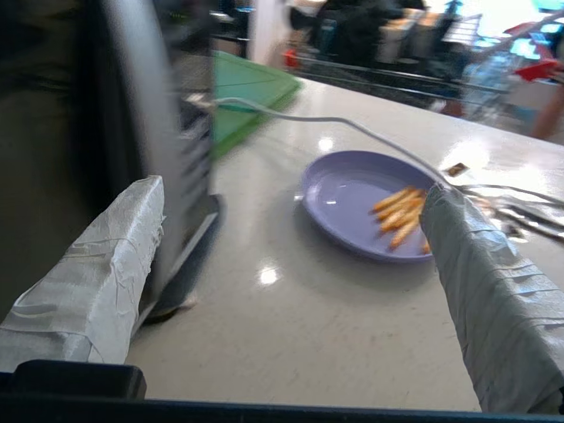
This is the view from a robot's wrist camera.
<question>What's the distance to the spot at [224, 251] from the camera position?
A. 43 centimetres
B. 69 centimetres
C. 26 centimetres</question>
<answer>A</answer>
<question>the green board at [245, 88] vs the lavender plate at [344, 199], which is further away
A. the lavender plate
B. the green board</question>
<answer>B</answer>
<question>Depth check: which is nearer the camera, the spot at [237, 312] or the spot at [561, 332]?
A. the spot at [237, 312]
B. the spot at [561, 332]</question>
<answer>B</answer>
<question>how far between the spot at [318, 389] and the lavender plate at [344, 199]
A. 9 centimetres
B. 26 centimetres
C. 13 centimetres
D. 18 centimetres</question>
<answer>B</answer>
<question>Given 3.3 centimetres, is the spot at [39, 371] nearer the camera than that?
A. No
B. Yes</question>
<answer>A</answer>
<question>70 centimetres: is the spot at [413, 258] farther than that from the camera?
A. Yes
B. No</question>
<answer>B</answer>
<question>Depth reading at the spot at [225, 305]?
A. 37 centimetres
B. 76 centimetres</question>
<answer>A</answer>
<question>Judging from the image, how far is the green board at [245, 88] from the spot at [237, 312]?
A. 95 centimetres
B. 43 centimetres
C. 209 centimetres</question>
<answer>B</answer>
